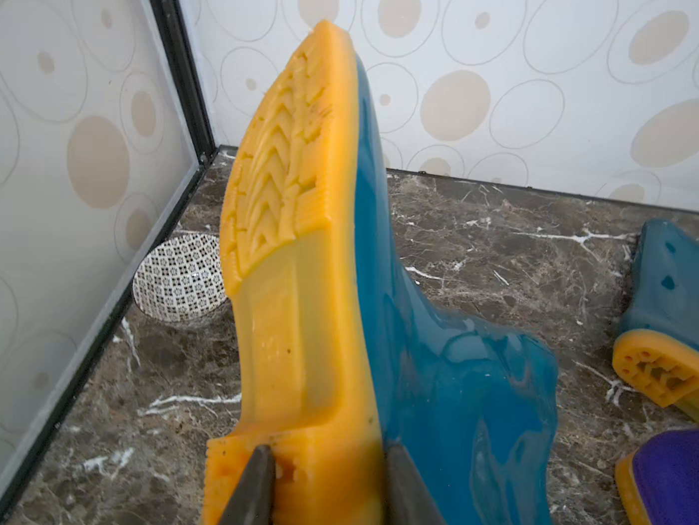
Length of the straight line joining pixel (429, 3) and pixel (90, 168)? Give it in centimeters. 47.8 centimeters.
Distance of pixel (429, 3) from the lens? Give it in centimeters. 46.3 centimeters.
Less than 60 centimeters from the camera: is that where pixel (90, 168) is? Yes.
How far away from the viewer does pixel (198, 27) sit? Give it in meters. 0.505 meters.
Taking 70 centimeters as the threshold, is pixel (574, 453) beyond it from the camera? No.
